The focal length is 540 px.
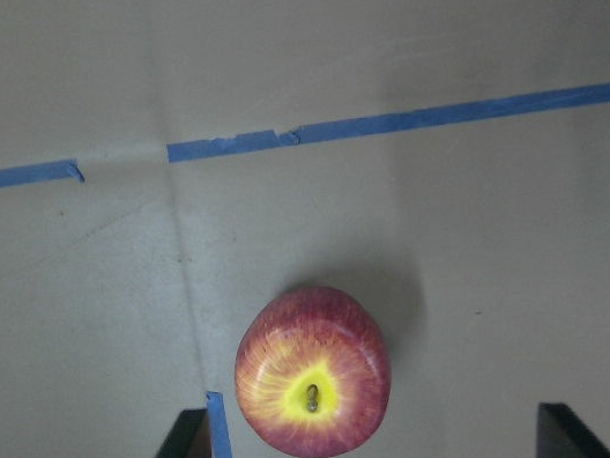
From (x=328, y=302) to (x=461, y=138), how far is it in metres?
0.111

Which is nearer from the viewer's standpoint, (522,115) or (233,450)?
(522,115)

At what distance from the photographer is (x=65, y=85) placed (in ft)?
0.970

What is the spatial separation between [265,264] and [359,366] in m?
0.085

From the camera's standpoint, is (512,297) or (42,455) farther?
(42,455)

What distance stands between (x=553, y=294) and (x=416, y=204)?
9.0 cm

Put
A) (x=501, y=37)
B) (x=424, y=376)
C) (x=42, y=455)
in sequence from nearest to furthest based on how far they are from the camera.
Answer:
(x=501, y=37) → (x=424, y=376) → (x=42, y=455)

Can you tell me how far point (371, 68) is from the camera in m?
0.280

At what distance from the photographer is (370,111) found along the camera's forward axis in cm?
28.3

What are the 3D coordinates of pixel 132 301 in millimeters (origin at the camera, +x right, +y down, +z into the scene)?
(-97, 41, 308)

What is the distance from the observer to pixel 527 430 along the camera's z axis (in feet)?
0.975

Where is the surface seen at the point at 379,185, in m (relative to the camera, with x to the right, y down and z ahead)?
(0.040, -0.023, 0.287)

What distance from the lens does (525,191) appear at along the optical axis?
28.1cm

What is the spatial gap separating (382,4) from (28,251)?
0.777 ft

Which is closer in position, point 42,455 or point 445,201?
point 445,201

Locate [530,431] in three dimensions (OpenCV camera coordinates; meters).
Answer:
(0.127, 0.114, 0.297)

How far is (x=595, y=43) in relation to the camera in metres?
0.269

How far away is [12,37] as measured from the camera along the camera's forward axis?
0.295 metres

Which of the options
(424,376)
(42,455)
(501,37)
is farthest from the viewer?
(42,455)

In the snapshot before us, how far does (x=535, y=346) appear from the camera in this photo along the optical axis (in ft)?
0.955

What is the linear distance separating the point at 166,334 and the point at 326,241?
0.105m

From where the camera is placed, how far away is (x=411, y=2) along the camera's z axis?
275mm

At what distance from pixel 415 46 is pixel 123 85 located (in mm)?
157
